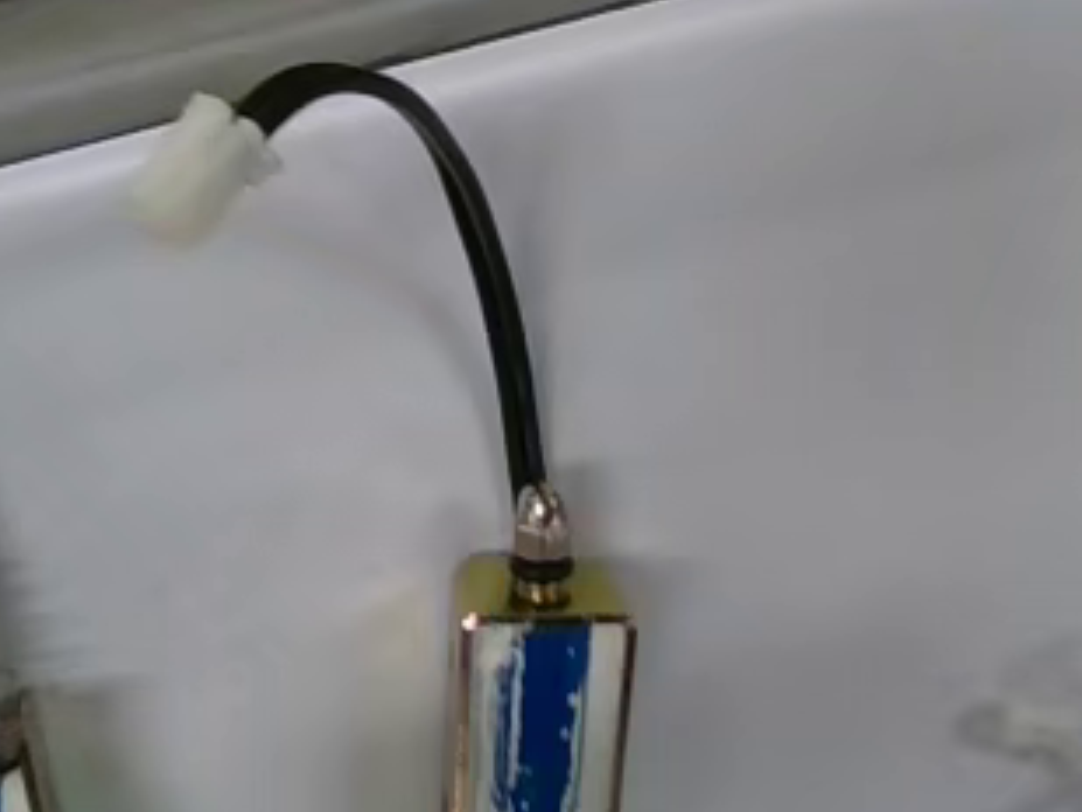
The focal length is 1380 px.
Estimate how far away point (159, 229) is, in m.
0.126
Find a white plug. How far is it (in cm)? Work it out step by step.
Location: (208, 159)
Edges: (141, 225), (248, 119)
Span in the image = √((248 − 141)² + (225 − 119)²) = 151 px
Real span ≈ 1.4 cm
Depth = focal length × real span ÷ span in the image = 1380 × 1.4 ÷ 151 = 12.8 cm
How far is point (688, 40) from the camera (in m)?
0.133
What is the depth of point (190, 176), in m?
0.125
